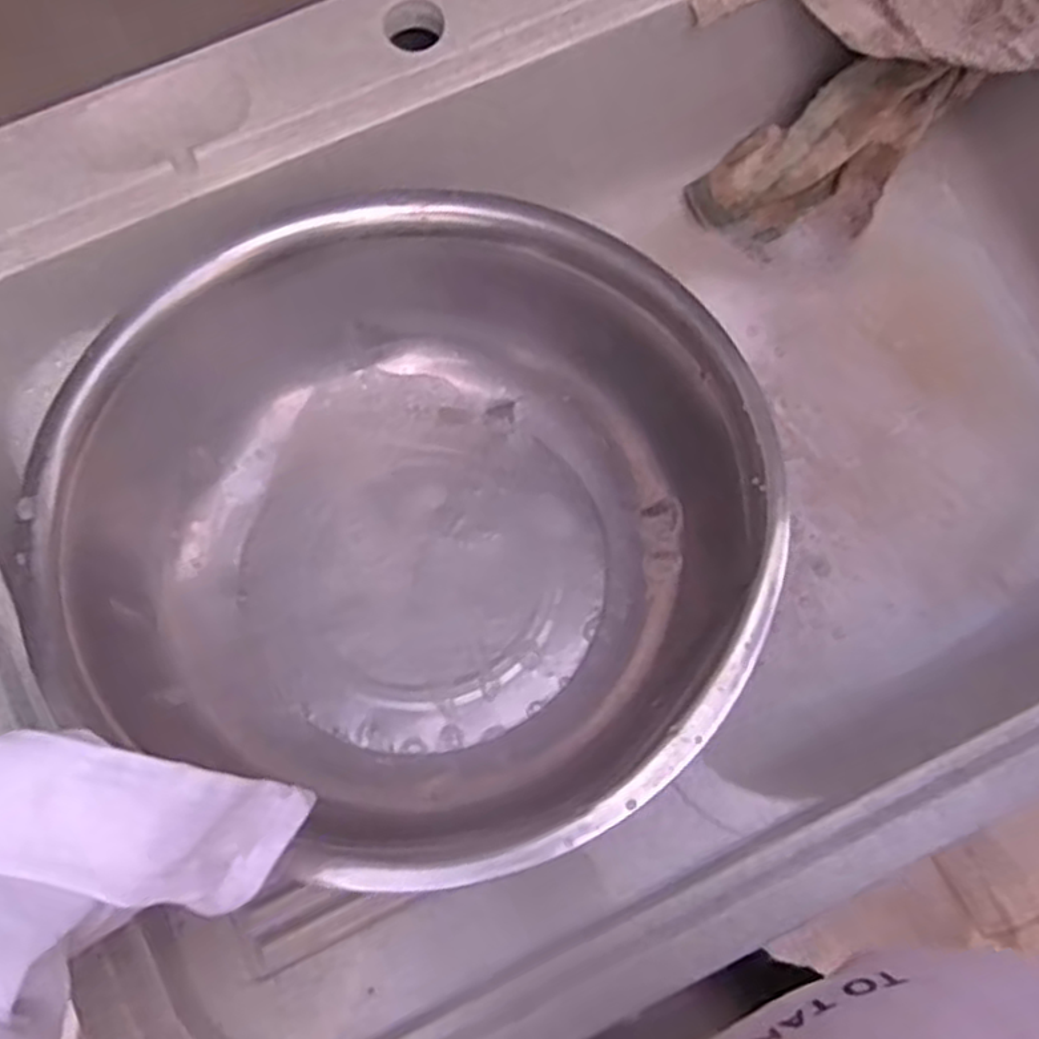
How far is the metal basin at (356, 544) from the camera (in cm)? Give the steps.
Edge pixels: (25, 544), (791, 544)
Real size ~ 39.2 cm
Size in the image = 791 - 25 = 766 px
Focal length ~ 890 px
Distance from the camera = focal length * real size / size in the image = 890 * 39.2 / 766 = 45.5 cm
